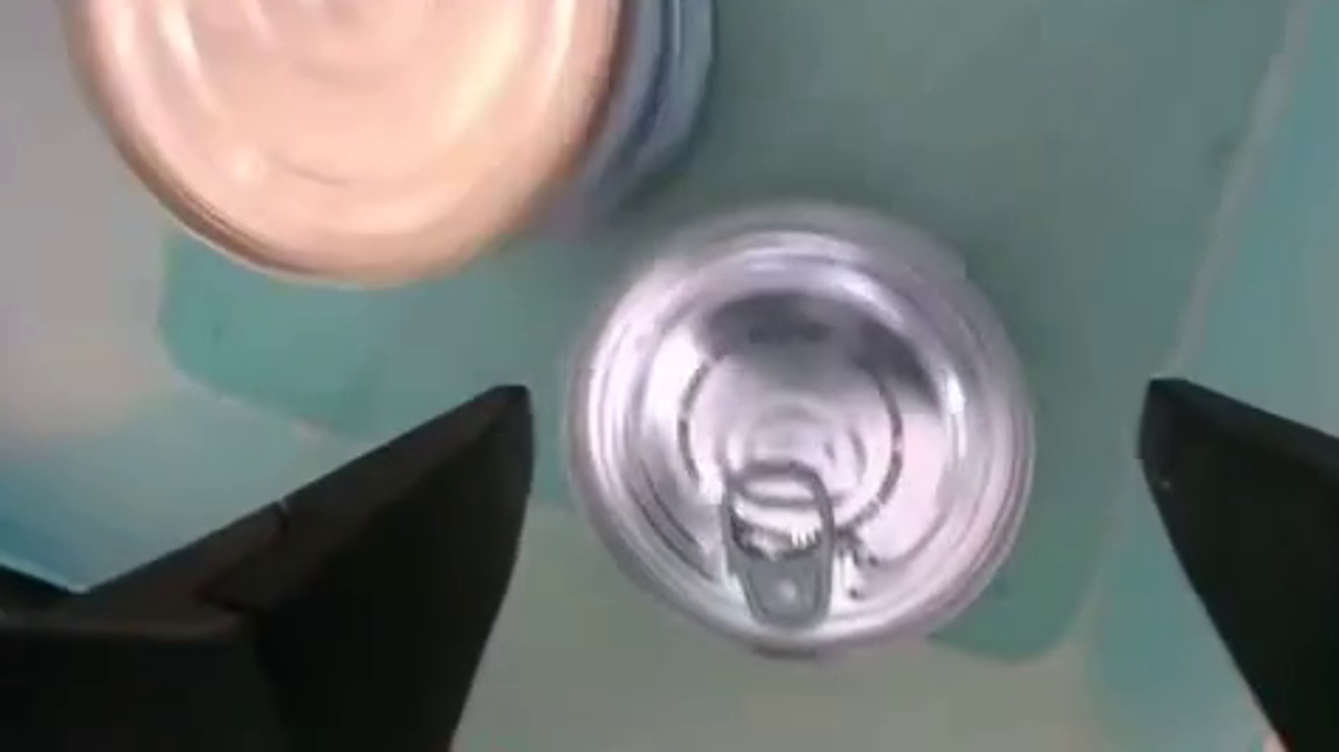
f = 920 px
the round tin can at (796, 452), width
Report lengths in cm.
Approx. 9.2 cm.
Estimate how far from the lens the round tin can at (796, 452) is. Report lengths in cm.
Approx. 17.6 cm.
